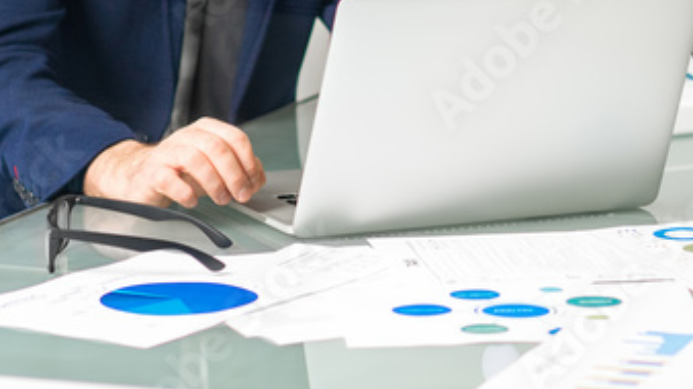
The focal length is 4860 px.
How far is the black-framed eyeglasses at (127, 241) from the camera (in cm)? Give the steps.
Edges: (48, 241), (232, 241)
Physical span ≈ 17.5 cm
Apparent span = 232 - 48 = 184 px
Distance from the camera = focal length × physical span / apparent span = 4860 × 17.5 / 184 = 462.2 cm
